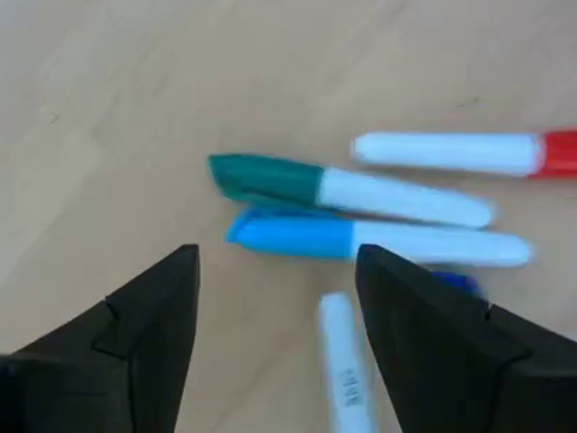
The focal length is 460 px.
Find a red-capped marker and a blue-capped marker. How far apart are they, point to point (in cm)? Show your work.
Red-capped marker: at (570, 152), depth ≈ 12.9 cm
Blue-capped marker: at (289, 234), depth ≈ 14.3 cm
Difference in the image plane ≈ 8.3 cm
Depth difference = 14.3 - 12.9 = 1.4 cm
Total distance = √(difference in the image plane² + depth difference²) = √(8.3² + 1.4²) = 8.4 cm
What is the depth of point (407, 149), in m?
0.140
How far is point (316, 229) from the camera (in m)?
0.141
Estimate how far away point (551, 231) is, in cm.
13.8
